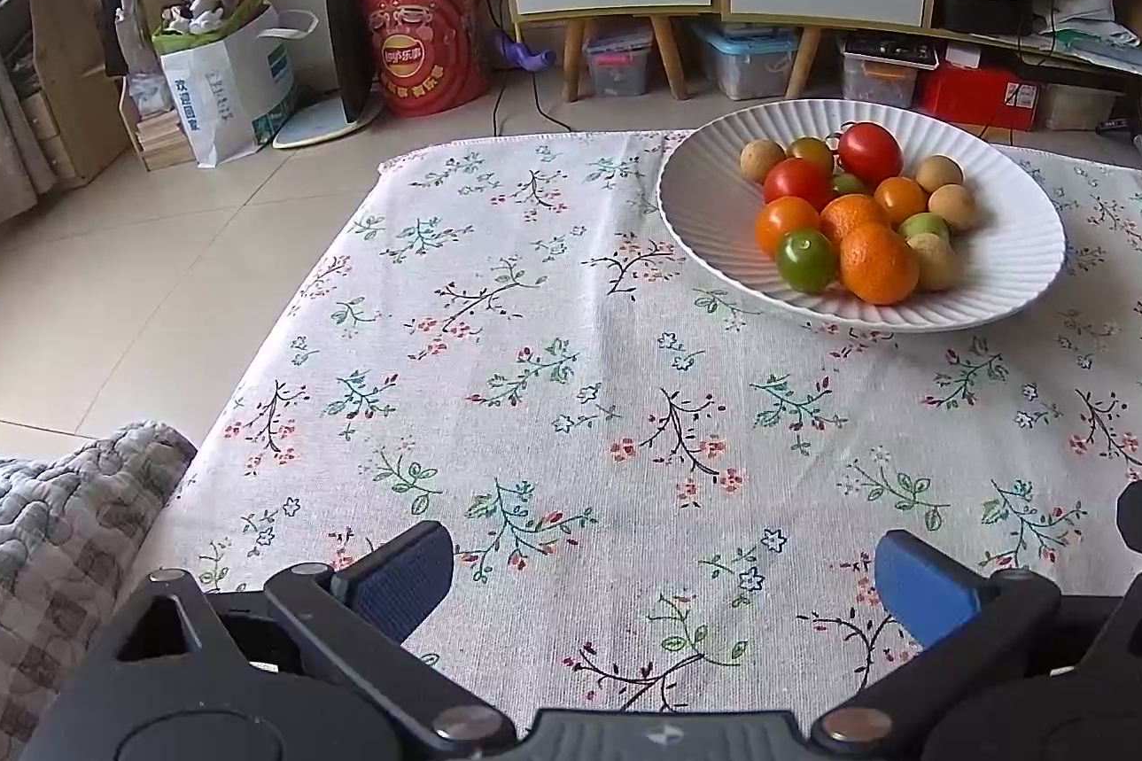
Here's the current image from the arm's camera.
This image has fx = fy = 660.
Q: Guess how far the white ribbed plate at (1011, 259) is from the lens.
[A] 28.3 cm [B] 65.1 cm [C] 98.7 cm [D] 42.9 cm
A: [A] 28.3 cm
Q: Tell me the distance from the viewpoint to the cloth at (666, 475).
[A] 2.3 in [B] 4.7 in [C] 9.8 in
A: [C] 9.8 in
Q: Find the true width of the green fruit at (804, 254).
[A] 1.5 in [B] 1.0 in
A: [B] 1.0 in
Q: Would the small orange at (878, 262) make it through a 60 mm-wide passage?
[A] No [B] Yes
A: [B] Yes
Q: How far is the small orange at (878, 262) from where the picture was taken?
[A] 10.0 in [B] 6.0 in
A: [A] 10.0 in
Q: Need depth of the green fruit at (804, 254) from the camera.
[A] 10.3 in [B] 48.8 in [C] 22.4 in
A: [A] 10.3 in
